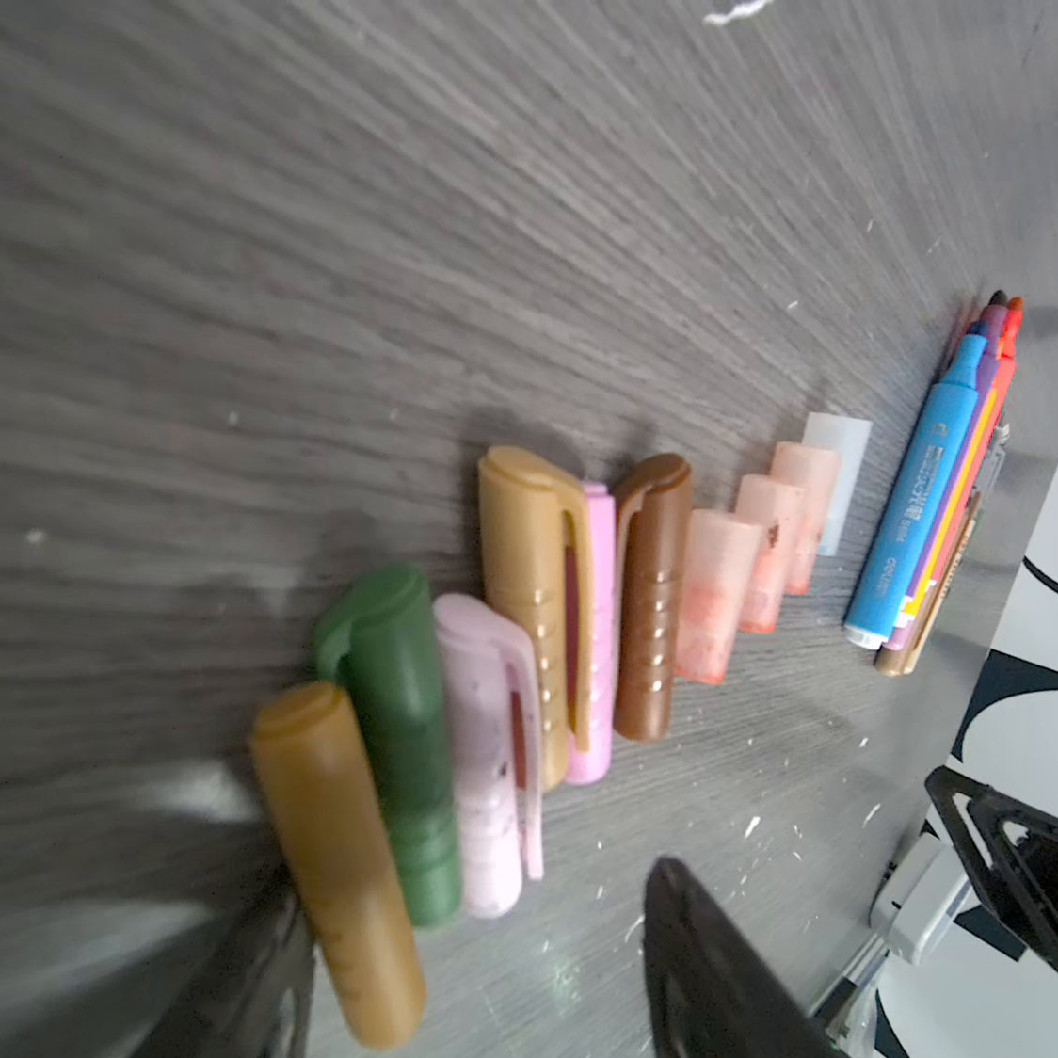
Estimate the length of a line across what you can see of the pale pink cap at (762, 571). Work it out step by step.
Real size ≈ 3.6 cm
Edges: (757, 632), (771, 478)
Size in pixels = √((771 - 757)² + (632 - 478)²) = 155 px
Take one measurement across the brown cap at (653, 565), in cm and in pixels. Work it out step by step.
Real size ≈ 5.5 cm
Edges: (653, 456), (653, 740)
Size in pixels = 740 - 456 = 284 px
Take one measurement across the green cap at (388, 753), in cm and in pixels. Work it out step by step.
Real size ≈ 4.9 cm
Edges: (366, 574), (409, 918)
Size in pixels = √((409 - 366)² + (918 - 574)²) = 347 px
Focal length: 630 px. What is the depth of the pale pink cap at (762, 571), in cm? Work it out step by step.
Distance = focal length · real size / size in pixels = 630 · 3.6 / 155 = 14.6 cm
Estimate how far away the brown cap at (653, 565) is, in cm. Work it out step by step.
Distance = focal length · real size / size in pixels = 630 · 5.5 / 284 = 12.2 cm
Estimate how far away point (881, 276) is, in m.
0.18
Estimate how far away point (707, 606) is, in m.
0.14
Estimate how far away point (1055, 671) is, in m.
0.61
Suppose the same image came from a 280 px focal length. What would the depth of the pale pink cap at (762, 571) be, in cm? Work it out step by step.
Distance = focal length · real size / size in pixels = 280 · 3.6 / 155 = 6.5 cm
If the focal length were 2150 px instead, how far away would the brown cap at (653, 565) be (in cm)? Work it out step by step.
Distance = focal length · real size / size in pixels = 2150 · 5.5 / 284 = 41.6 cm
